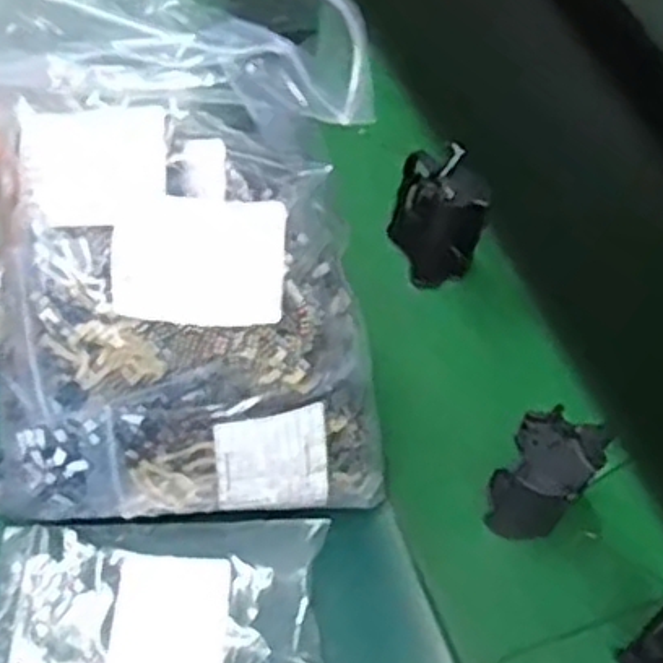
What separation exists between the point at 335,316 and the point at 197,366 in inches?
2.87

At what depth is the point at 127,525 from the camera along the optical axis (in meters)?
0.459

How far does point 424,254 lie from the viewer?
0.575m

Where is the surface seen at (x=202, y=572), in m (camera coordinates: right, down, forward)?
(-0.060, 0.111, 0.457)

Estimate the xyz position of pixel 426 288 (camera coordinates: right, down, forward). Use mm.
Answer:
(56, -26, 582)

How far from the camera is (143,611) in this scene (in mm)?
447

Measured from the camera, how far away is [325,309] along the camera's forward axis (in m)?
0.435

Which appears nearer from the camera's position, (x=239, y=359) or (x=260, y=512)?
(x=239, y=359)

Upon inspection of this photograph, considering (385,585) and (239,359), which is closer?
(239,359)

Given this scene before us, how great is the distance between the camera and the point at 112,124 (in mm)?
417

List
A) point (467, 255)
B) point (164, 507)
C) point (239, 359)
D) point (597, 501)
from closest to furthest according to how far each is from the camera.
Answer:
point (239, 359)
point (164, 507)
point (597, 501)
point (467, 255)

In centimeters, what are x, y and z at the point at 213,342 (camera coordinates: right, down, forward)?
(-4.8, 0.4, 40.0)

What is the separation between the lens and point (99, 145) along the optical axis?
421 millimetres

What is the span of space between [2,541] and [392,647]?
0.184 m

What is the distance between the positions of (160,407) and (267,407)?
1.77 inches

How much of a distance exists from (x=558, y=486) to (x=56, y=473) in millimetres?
222

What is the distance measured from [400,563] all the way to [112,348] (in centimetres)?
17.0

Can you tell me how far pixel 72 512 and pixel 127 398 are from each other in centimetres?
6.7

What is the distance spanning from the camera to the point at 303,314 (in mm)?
413

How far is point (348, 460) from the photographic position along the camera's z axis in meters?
0.453

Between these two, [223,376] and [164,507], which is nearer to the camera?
[223,376]

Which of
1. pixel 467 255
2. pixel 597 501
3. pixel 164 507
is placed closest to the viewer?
pixel 164 507

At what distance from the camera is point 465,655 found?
0.446 m
